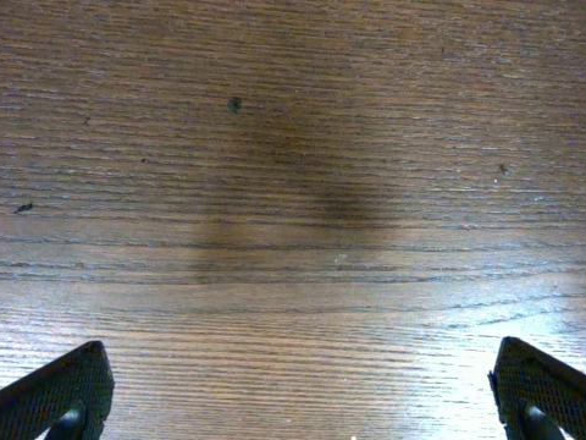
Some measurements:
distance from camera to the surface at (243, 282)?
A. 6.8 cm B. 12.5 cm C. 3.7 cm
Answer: B
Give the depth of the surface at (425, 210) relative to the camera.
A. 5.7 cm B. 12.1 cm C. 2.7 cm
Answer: B
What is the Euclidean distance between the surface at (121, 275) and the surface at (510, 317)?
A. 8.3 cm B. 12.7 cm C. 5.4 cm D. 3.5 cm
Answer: B
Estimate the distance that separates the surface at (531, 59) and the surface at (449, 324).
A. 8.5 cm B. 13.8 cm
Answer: A
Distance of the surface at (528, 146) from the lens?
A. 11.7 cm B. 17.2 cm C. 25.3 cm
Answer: A
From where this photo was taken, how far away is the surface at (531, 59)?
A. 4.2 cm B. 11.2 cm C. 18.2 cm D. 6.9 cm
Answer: B
